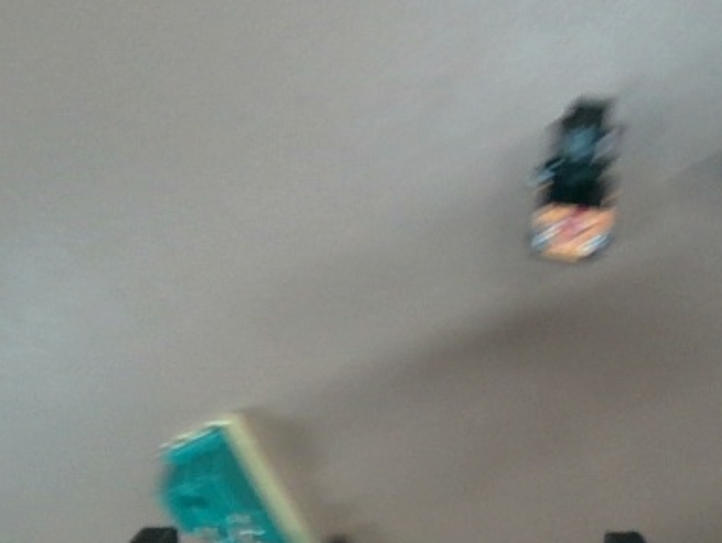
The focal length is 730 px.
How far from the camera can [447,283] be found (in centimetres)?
40.0

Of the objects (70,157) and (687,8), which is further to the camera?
(70,157)

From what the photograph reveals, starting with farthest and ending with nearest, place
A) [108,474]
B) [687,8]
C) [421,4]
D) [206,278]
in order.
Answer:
1. [108,474]
2. [206,278]
3. [421,4]
4. [687,8]

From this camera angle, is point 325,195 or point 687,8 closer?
point 687,8

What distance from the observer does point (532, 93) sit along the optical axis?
36.9cm

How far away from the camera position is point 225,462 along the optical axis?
0.423 m

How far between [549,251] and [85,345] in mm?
290

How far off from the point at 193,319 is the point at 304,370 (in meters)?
0.074

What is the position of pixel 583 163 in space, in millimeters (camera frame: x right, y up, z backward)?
(107, 52, -344)

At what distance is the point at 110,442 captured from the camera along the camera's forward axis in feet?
1.566

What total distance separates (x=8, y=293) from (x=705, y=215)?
412 millimetres

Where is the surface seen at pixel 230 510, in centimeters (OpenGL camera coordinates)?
(-7.3, -13.4, -41.4)

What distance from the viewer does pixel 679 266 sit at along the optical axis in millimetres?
367

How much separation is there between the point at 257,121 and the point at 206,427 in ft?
0.618

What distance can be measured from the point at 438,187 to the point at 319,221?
0.070 metres

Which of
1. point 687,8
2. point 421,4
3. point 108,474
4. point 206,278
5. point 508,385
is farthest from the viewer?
point 108,474

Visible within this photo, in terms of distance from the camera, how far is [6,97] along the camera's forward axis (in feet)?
1.457

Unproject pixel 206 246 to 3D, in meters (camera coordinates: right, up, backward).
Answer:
(-0.089, 0.015, -0.432)

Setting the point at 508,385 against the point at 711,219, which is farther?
the point at 508,385

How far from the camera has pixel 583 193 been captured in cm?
34.9

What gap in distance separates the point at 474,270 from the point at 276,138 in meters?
0.131

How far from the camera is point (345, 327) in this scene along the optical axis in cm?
42.1

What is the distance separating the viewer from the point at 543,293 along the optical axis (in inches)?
15.27
